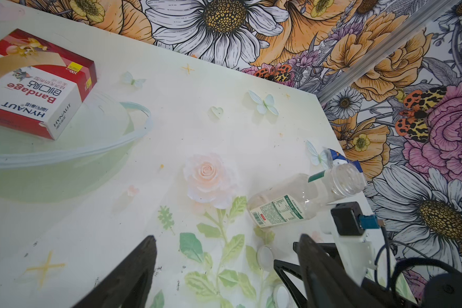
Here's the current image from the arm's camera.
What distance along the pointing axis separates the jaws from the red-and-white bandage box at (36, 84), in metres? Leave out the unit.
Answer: 0.192
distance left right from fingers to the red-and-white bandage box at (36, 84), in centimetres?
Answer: 27.0 left
